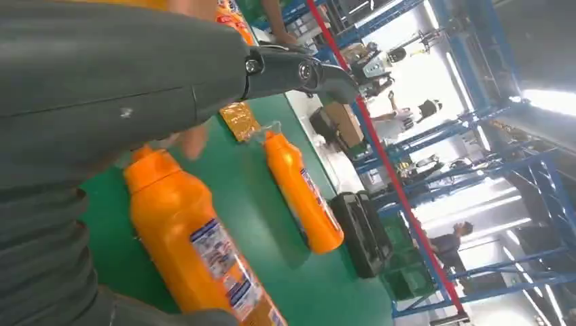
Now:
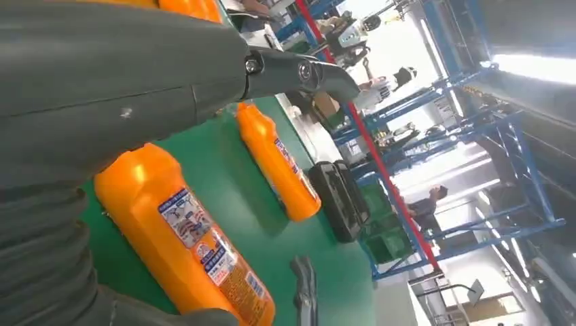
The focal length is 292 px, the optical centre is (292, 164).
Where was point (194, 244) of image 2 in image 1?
[221, 276]
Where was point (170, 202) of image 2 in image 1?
[200, 231]
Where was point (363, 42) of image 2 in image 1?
[388, 73]
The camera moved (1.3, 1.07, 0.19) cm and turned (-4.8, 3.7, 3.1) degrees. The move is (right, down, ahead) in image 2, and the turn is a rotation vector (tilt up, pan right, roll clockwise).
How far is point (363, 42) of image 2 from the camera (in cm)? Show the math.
Same point in image 1: (388, 73)
Lens distortion: small
With the camera's turn undone = (388, 73) rotated by (4.8, -3.7, -3.1) degrees = (364, 43)
Disparity in x = 364 - 363 = 1 px, too small to triangulate
Estimated depth ≈ 326.8 cm
